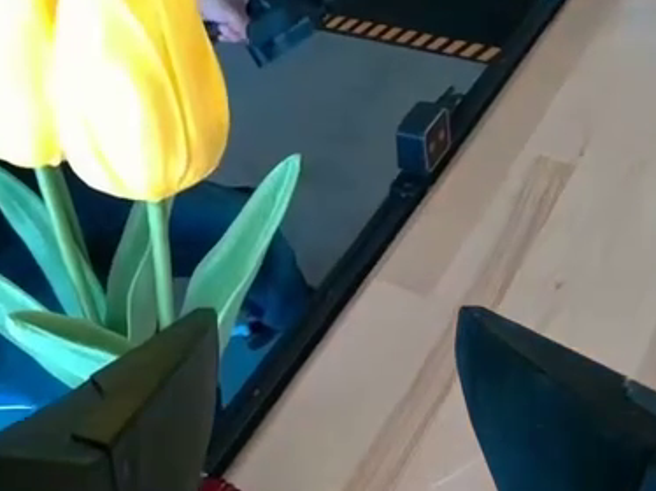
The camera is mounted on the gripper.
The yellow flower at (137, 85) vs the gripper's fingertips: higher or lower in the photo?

higher

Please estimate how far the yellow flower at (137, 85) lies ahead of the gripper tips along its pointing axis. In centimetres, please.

1.6

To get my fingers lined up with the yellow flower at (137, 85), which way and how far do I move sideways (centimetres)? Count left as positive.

3.8

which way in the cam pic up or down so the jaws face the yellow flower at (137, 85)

up

